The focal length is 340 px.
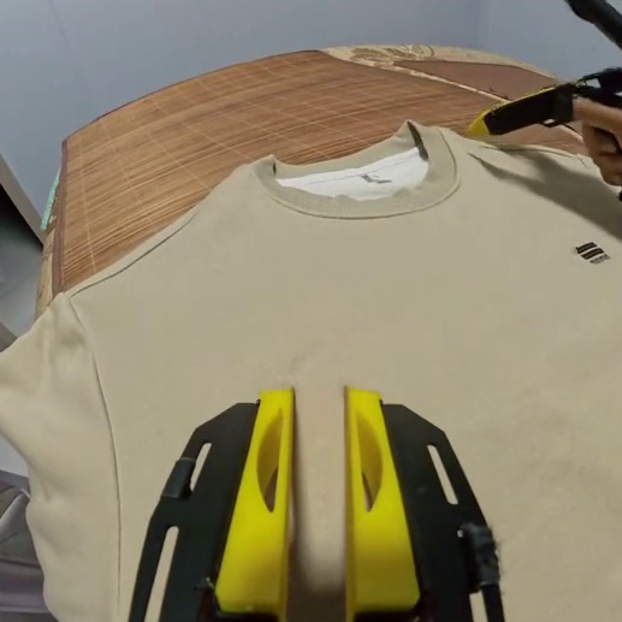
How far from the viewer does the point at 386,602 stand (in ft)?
0.162

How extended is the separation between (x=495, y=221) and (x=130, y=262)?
1.097 ft

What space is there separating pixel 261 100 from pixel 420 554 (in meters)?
0.809

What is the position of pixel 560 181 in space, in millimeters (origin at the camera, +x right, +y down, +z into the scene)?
(303, -182, 350)

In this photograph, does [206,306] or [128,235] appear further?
[128,235]

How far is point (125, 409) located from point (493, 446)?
0.219m

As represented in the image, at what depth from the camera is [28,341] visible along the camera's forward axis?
23.2cm

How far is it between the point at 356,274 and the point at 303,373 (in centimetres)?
9.1

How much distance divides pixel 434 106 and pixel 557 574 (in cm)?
69.0

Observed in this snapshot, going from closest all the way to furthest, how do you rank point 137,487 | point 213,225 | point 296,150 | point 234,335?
point 137,487
point 234,335
point 213,225
point 296,150

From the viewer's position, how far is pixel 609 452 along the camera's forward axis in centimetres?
14.5

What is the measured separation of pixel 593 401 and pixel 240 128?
0.611m

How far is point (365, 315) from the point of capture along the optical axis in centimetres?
22.3

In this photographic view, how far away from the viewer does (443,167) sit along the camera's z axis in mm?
352

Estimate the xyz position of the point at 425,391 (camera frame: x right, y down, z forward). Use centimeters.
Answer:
(6.6, 4.4, 18.3)

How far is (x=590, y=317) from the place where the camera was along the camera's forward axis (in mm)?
217

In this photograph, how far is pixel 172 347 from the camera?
0.215m

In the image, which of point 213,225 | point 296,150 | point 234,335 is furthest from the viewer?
point 296,150

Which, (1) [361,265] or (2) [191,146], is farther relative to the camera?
(2) [191,146]

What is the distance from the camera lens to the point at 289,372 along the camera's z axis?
19.6 cm

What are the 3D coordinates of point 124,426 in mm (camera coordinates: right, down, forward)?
(-114, 64, 178)

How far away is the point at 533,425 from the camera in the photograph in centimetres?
16.3

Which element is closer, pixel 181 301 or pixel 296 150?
pixel 181 301
